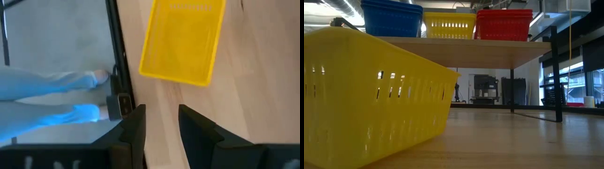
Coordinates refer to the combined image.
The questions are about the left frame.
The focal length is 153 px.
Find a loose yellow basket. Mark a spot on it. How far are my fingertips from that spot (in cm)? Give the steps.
Where the fingertips would meet: at (164, 110), depth: about 10.9 cm
Loose yellow basket: at (183, 39), depth: about 28.7 cm
Ahead = object depth - fingertip depth = 28.7 - 10.9 = 17.8 cm
Right of the fingertips: about 5.3 cm
Down from the fingertips: about -10.3 cm
Straight-line distance = sqrt(ahead^2 + right^2 + down^2) = sqrt(17.8^2 + 5.3^2 + (-10.3)^2) = 21.2 cm
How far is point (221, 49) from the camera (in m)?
0.27
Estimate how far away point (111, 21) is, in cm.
34.1
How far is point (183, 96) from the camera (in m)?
0.29
